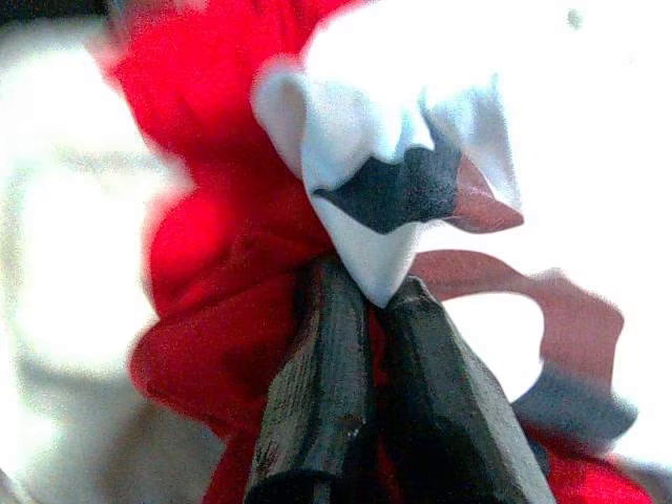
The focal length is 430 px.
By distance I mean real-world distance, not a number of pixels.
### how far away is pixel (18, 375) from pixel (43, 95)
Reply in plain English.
Taking depth into account, pixel (43, 95) and pixel (18, 375) are 4.3 in apart.

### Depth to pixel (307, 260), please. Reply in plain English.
The scene depth at pixel (307, 260) is 3.5 in.

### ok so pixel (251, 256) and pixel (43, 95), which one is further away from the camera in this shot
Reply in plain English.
In this photo, of pixel (251, 256) and pixel (43, 95), the more distant one is pixel (43, 95).

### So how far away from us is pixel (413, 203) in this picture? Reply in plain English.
The photo places pixel (413, 203) at a depth of 3.3 in.

